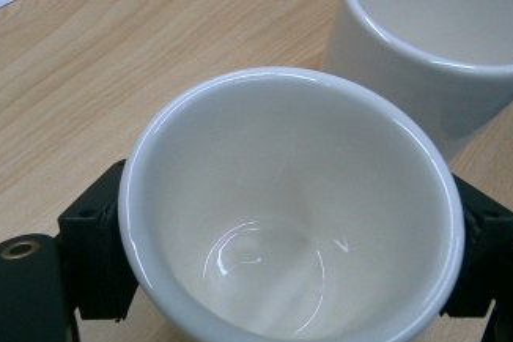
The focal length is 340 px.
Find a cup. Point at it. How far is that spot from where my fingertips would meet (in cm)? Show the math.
Where the fingertips would meet: pixel (268, 174), depth ≈ 10.8 cm
Cup: pixel (291, 223), depth ≈ 11.3 cm
Forward = object depth − fingertip depth = 11.3 − 10.8 = 0.5 cm
Right of the fingertips ≈ 0.8 cm
Down from the fingertips ≈ 1.6 cm
Distance = √(forward² + right² + down²) = √(0.5² + 0.8² + 1.6²) = 1.9 cm
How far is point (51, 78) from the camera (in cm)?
16.9
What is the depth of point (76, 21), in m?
0.19
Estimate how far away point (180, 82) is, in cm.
17.3
